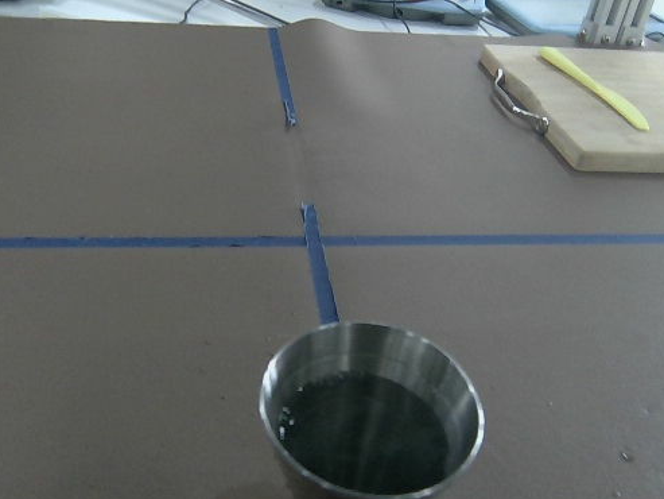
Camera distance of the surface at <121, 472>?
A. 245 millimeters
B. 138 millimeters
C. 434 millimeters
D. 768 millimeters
A.
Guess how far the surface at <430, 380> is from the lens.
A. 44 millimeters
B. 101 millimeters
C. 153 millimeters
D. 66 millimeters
C.
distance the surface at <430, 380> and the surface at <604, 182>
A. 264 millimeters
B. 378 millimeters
B.
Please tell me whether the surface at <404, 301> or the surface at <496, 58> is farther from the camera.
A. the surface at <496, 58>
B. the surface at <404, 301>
A.
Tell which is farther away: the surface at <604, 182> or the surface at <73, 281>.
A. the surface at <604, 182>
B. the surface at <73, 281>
A.
